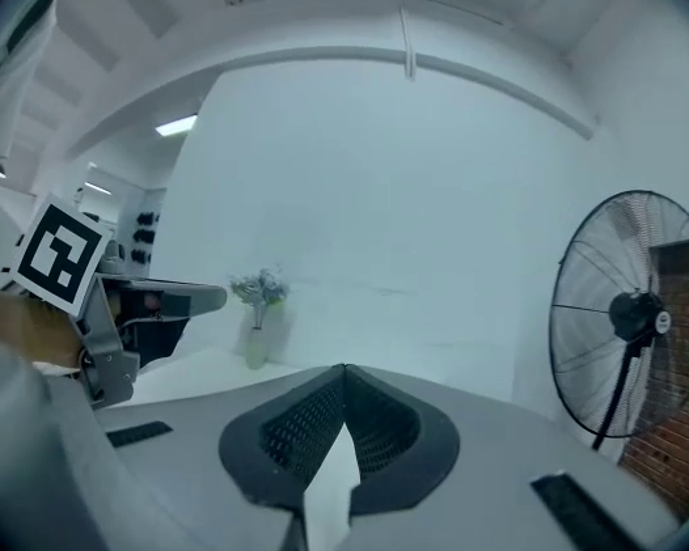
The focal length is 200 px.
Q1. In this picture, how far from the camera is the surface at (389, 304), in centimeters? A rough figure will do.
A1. 60 cm

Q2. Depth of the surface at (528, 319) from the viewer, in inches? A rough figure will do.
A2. 22 in

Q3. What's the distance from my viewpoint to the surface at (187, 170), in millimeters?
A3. 700 mm

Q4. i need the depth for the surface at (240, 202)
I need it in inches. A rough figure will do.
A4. 26 in

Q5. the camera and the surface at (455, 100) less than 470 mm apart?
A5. Nope

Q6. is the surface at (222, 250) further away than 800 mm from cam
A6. Nope

